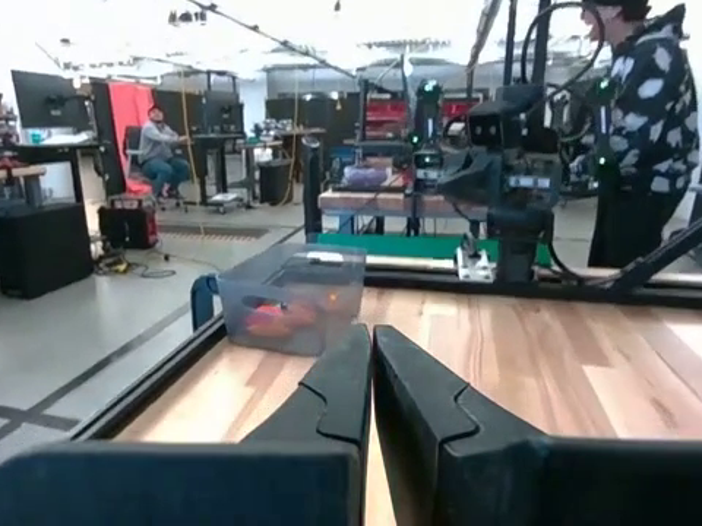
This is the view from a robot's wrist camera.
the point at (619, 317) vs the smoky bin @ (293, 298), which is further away The point at (619, 317)
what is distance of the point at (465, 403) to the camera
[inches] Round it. 3 inches
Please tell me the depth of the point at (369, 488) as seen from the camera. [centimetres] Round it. 34 centimetres
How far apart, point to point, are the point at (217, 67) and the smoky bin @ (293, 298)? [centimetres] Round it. 494 centimetres
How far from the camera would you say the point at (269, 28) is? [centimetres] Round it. 464 centimetres
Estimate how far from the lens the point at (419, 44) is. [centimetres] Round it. 469 centimetres
